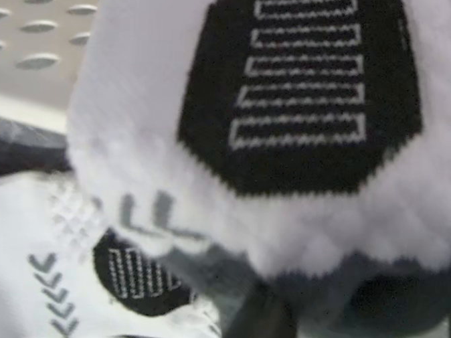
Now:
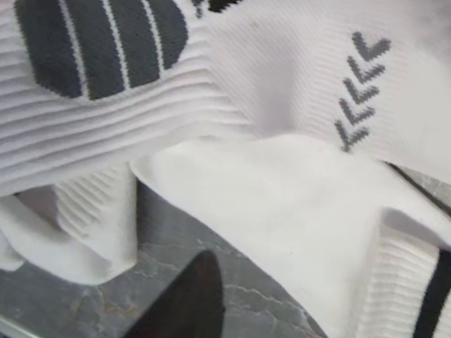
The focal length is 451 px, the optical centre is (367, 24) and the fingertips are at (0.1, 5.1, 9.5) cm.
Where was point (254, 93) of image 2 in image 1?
out of view
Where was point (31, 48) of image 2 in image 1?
out of view
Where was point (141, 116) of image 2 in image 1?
out of view
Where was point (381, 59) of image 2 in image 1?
[55, 268]
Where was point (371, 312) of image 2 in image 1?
out of view
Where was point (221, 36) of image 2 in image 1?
out of view
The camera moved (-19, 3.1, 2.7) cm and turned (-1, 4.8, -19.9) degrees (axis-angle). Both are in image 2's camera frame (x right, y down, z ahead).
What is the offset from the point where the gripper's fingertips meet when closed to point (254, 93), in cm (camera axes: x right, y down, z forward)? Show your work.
In image 1: out of view, so can't triangulate
Depth by eye ≈ 16.1 cm
Right of the camera ≈ -4.1 cm
Down from the camera ≈ 2.3 cm
From the fingertips = (right, down, depth) - fingertips = (-4.1, 2.3, 16.1) - (0.1, 5.1, 9.5) = (-4.2, -2.8, 6.6) cm
Between the fingers? no
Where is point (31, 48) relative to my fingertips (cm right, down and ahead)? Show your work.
In image 1: out of view, so can't triangulate
Depth by eye ≈ 15.7 cm
Right of the camera = (x - centre x) · depth / focal length = (31 - 367) · 15.7 / 451 = -11.7 cm
Down from the camera = (y - centre y) · depth / focal length = (48 - 24) · 15.7 / 451 = 0.8 cm
From the fingertips = (right, down, depth) - fingertips = (-11.7, 0.8, 15.7) - (0.1, 5.1, 9.5) = (-11.8, -4.3, 6.2) cm
Between the fingers? no
